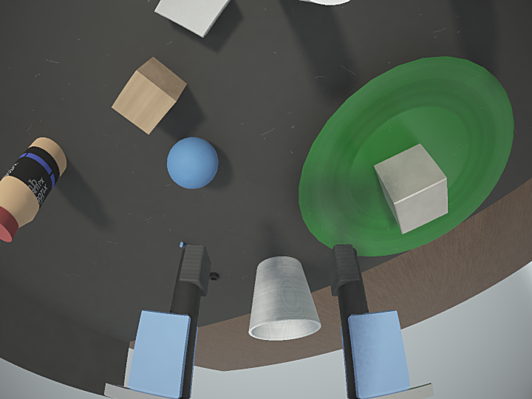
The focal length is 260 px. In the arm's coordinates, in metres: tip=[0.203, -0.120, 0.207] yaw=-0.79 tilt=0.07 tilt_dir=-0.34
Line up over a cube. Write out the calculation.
Cube: at (413, 188)
Where the gripper would land: (261, 136)
Error right in the picture ≈ 0.120 m
Error up in the picture ≈ -0.017 m
Picture right, in the arm's axes = (cos(yaw), sin(yaw)) = (cos(-0.79), sin(-0.79)) = (0.704, -0.710)
Picture up, in the arm's axes = (-sin(yaw), cos(yaw)) = (0.710, 0.704)
Move = error right · picture right + error up · picture up = 0.120 · (0.704, -0.710) + (-0.017) · (0.710, 0.704) = (0.072, -0.097) m
Target = tip + move = (0.203, -0.120) + (0.072, -0.097) = (0.275, -0.217) m
Length of the move = √(0.072² + (-0.097)²) = 0.121 m
Lined up to begin with (within 0.02 m)? 0.121 ≥ 0.02, so no
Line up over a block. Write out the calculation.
Block: at (149, 94)
Where the gripper would land: (261, 136)
Error right in the picture ≈ -0.067 m
Error up in the picture ≈ 0.056 m
Picture right, in the arm's axes = (cos(yaw), sin(yaw)) = (cos(-0.79), sin(-0.79)) = (0.704, -0.710)
Picture up, in the arm's axes = (-sin(yaw), cos(yaw)) = (0.710, 0.704)
Move = error right · picture right + error up · picture up = -0.067 · (0.704, -0.710) + 0.056 · (0.710, 0.704) = (-0.007, 0.087) m
Target = tip + move = (0.203, -0.120) + (-0.007, 0.087) = (0.196, -0.033) m
Length of the move = √((-0.007)² + 0.087²) = 0.087 m
Lined up to begin with (within 0.02 m)? 0.087 ≥ 0.02, so no
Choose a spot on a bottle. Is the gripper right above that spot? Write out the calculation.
Bottle: at (29, 185)
Where the gripper would land: (261, 136)
Error right in the picture ≈ -0.190 m
Error up in the picture ≈ 0.013 m (measured parallel to the ground, though from here the point appears below the landing spot)
Picture right, in the arm's axes = (cos(yaw), sin(yaw)) = (cos(-0.79), sin(-0.79)) = (0.704, -0.710)
Picture up, in the arm's axes = (-sin(yaw), cos(yaw)) = (0.710, 0.704)
Move = error right · picture right + error up · picture up = -0.190 · (0.704, -0.710) + 0.013 · (0.710, 0.704) = (-0.125, 0.144) m
Target = tip + move = (0.203, -0.120) + (-0.125, 0.144) = (0.078, 0.024) m
Length of the move = √((-0.125)² + 0.144²) = 0.191 m
Lined up (within 0.02 m)? 0.191 ≥ 0.02, so no
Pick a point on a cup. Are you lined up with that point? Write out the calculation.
Cup: at (282, 301)
Where the gripper would land: (261, 136)
Error right in the picture ≈ 0.017 m
Error up in the picture ≈ -0.162 m
Picture right, in the arm's axes = (cos(yaw), sin(yaw)) = (cos(-0.79), sin(-0.79)) = (0.704, -0.710)
Picture up, in the arm's axes = (-sin(yaw), cos(yaw)) = (0.710, 0.704)
Move = error right · picture right + error up · picture up = 0.017 · (0.704, -0.710) + (-0.162) · (0.710, 0.704) = (-0.103, -0.126) m
Target = tip + move = (0.203, -0.120) + (-0.103, -0.126) = (0.100, -0.246) m
Length of the move = √((-0.103)² + (-0.126)²) = 0.163 m
Lined up (within 0.02 m)? 0.163 ≥ 0.02, so no
